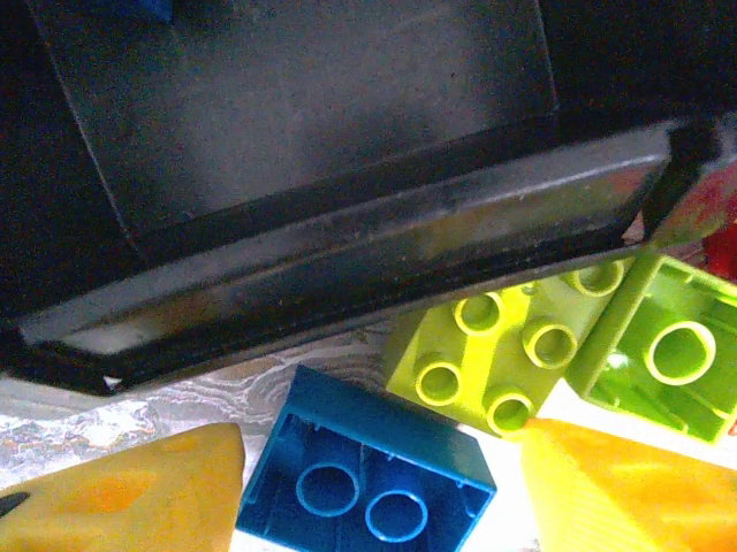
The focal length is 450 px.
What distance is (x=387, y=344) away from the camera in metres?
0.108

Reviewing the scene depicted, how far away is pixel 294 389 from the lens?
97mm

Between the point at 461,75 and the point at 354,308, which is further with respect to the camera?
the point at 461,75

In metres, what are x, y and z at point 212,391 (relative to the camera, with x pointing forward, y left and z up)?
(0.112, 0.040, -0.029)

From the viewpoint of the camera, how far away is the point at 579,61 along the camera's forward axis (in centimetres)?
8.2

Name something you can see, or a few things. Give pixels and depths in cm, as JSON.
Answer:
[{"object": "upside-down blue lego", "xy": [369, 460], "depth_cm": 10.3}]

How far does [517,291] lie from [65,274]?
3.17 inches

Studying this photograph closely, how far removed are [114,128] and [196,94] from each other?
0.019 metres

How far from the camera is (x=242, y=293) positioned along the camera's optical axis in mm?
63

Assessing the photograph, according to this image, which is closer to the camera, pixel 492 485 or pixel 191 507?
pixel 191 507

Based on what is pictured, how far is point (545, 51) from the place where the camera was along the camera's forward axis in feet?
0.303

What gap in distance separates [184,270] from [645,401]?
0.093 meters

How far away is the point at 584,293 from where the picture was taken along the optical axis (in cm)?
8.3

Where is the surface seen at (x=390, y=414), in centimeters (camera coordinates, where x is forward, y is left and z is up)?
(10.4, -0.4, -3.2)

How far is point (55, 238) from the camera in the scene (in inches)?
3.13

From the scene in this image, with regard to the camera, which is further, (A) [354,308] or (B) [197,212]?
(B) [197,212]

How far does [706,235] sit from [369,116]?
6.6 centimetres

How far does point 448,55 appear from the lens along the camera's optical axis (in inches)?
3.70
